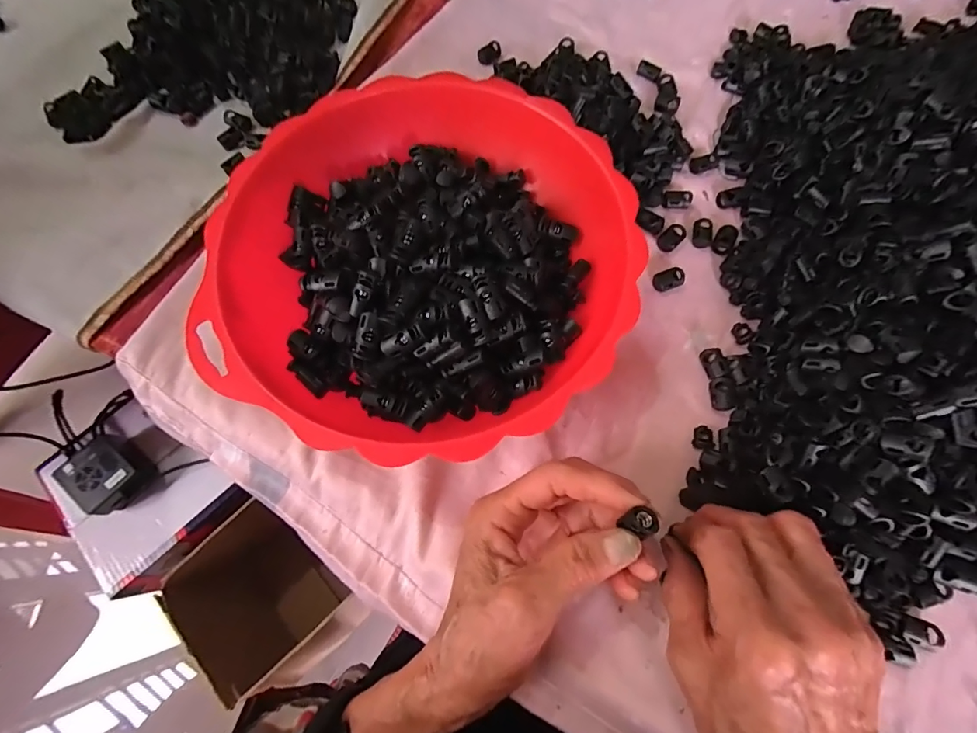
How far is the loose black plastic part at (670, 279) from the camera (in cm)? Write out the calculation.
Edge pixels: (652, 285), (684, 273)
True span ~ 2.5 cm
Span in pixels = sqrt((684 - 652)**2 + (285 - 273)**2) = 34 px
Focal length ~ 440 px
Depth = focal length * true span / span in pixels = 440 * 2.5 / 34 = 32.4 cm
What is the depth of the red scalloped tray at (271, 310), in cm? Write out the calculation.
Edge pixels: (186, 313), (641, 310)
True span ~ 29.3 cm
Span in pixels = sqrt((641 - 186)**2 + (313 - 310)**2) = 455 px
Depth = focal length * true span / span in pixels = 440 * 29.3 / 455 = 28.3 cm
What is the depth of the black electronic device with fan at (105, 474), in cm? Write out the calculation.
Edge pixels: (74, 502), (137, 445)
True span ~ 11.0 cm
Span in pixels = sqrt((137 - 74)**2 + (502 - 445)**2) = 85 px
Depth = focal length * true span / span in pixels = 440 * 11.0 / 85 = 56.9 cm
